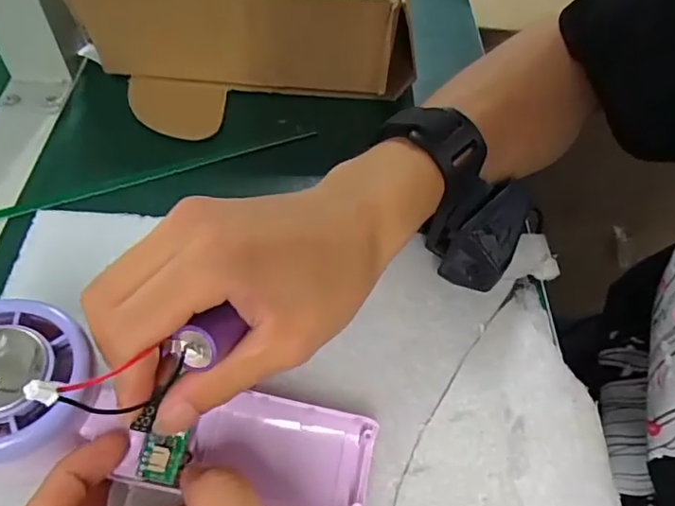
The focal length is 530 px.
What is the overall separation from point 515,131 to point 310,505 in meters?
0.22

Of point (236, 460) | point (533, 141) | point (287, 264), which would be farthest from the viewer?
point (533, 141)

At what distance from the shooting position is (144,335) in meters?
0.17

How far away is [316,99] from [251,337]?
23.0 cm

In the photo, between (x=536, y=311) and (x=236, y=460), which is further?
(x=536, y=311)

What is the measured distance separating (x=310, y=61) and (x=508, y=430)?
26.3cm

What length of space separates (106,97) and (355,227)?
0.26 metres

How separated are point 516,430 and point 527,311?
66 millimetres

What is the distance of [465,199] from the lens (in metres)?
0.27

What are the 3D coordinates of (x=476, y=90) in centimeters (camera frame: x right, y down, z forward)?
(7.7, -9.0, 28.7)

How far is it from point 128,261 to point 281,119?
198 mm

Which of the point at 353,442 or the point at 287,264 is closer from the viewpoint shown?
the point at 287,264

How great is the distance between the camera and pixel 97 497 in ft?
0.62

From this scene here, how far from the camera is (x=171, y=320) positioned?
0.18m

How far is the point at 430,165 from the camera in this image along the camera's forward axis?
0.24 m

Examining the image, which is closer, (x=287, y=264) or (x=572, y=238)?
(x=287, y=264)

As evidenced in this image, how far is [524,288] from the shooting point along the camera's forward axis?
0.28 metres

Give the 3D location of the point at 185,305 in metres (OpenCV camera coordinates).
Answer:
(-0.050, 0.017, 0.176)

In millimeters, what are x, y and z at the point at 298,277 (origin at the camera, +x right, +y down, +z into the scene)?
(-14, 9, 190)

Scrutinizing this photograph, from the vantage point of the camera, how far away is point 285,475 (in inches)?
8.59

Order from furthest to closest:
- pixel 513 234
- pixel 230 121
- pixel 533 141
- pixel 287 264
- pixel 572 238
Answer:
pixel 572 238, pixel 230 121, pixel 533 141, pixel 513 234, pixel 287 264

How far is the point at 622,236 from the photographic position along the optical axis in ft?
2.87

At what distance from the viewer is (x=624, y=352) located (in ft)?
1.12
